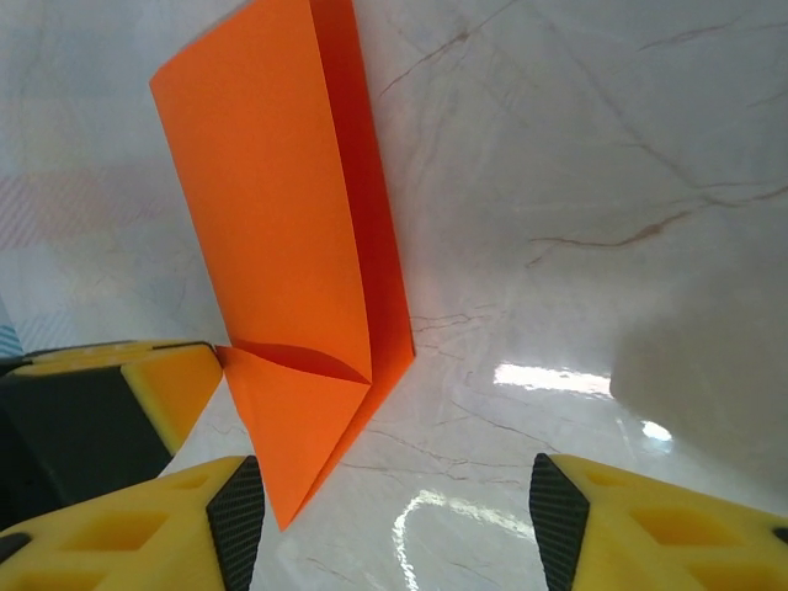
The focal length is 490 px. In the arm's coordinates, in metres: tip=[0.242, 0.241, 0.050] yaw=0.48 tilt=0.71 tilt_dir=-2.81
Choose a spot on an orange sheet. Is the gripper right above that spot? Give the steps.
Orange sheet: pixel (264, 101)
Spot straight below the gripper: (499, 391)
Gap right in the picture ≈ -0.077 m
Gap up in the picture ≈ 0.071 m
Picture right, in the arm's axes = (cos(yaw), sin(yaw)) = (cos(0.48), sin(0.48)) = (0.887, 0.462)
Picture up, in the arm's axes = (-sin(yaw), cos(yaw)) = (-0.462, 0.887)
Move = gap right · picture right + gap up · picture up = -0.077 · (0.887, 0.462) + 0.071 · (-0.462, 0.887) = (-0.101, 0.027) m
Target = tip + move = (0.242, 0.241) + (-0.101, 0.027) = (0.141, 0.268) m
Length of the move = √((-0.101)² + 0.027²) = 0.105 m
Lined up (within 0.02 m)? 0.105 ≥ 0.02, so no
